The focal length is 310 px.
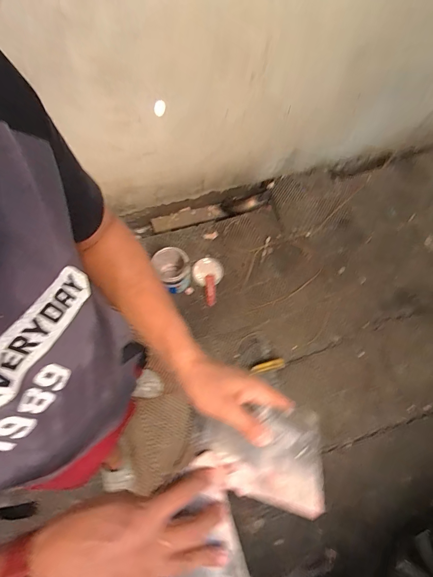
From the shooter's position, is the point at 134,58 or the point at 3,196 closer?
the point at 3,196

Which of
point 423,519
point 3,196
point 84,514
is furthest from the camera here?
point 423,519

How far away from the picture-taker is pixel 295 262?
1.631 metres

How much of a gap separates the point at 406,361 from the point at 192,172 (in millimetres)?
1434

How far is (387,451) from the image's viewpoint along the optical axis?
1.442 m

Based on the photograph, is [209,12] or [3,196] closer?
[3,196]

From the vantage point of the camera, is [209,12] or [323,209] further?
[323,209]

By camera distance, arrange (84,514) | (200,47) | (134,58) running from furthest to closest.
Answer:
(200,47), (134,58), (84,514)

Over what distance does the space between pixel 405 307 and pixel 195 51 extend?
4.825ft

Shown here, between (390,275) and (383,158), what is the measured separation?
29.29 inches

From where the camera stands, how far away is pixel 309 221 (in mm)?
1699

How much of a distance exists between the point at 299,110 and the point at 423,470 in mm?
1706

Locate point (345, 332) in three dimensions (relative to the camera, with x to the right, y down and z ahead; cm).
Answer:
(65.4, 22.4, 157.4)

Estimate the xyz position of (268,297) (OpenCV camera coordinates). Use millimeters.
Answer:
(266, 44, 1590)

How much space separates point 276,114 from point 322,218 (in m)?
0.584

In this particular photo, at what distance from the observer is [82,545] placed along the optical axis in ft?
0.909

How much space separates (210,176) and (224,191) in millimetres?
122

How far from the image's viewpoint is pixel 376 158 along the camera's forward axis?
6.079 ft

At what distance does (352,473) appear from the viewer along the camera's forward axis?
146.5cm

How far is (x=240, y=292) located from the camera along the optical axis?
5.241 feet

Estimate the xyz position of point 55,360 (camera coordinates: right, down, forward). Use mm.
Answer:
(-165, 75, 318)

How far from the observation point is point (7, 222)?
0.238 m

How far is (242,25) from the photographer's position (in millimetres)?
1012
